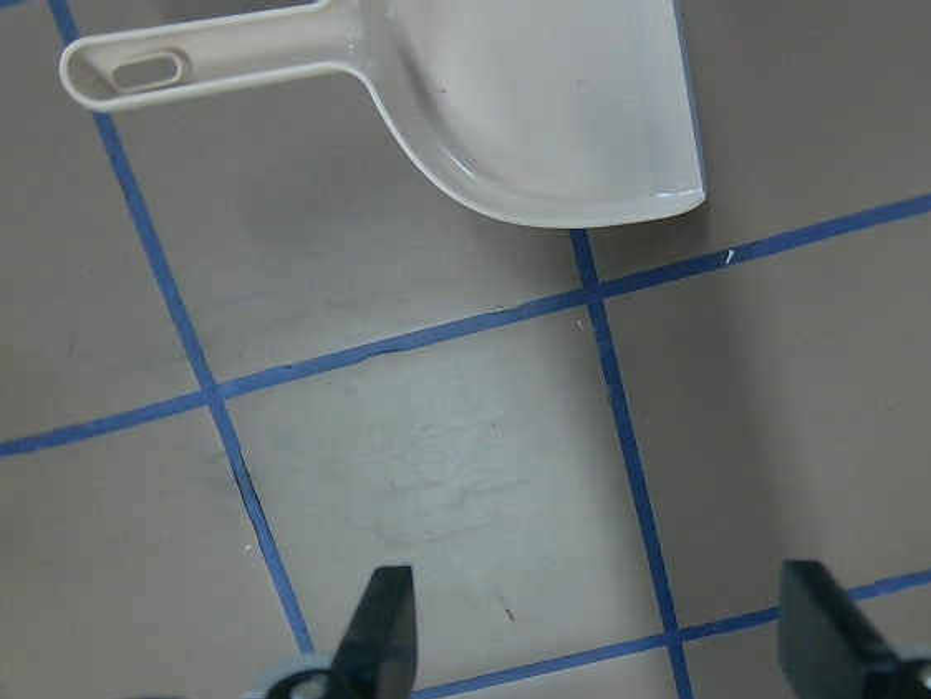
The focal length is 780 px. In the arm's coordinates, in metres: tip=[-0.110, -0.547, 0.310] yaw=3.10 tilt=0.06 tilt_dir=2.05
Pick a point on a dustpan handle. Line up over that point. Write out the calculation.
Dustpan handle: pixel (226, 53)
Where the gripper would land: (558, 325)
Gap right in the picture ~ -0.150 m
Gap up in the picture ~ 0.140 m
Picture right, in the arm's axes = (cos(yaw), sin(yaw)) = (cos(3.10), sin(3.10)) = (-0.999, 0.042)
Picture up, in the arm's axes = (-sin(yaw), cos(yaw)) = (-0.042, -0.999)
Move = gap right * picture right + gap up * picture up = -0.150 * (-0.999, 0.042) + 0.140 * (-0.042, -0.999) = (0.144, -0.146) m
New position = tip + move = (-0.110, -0.547) + (0.144, -0.146) = (0.034, -0.693) m
Distance to move = sqrt(0.144**2 + (-0.146)**2) = 0.205 m
Lined up before moving (within 0.02 m)? 0.205 >= 0.02, so no
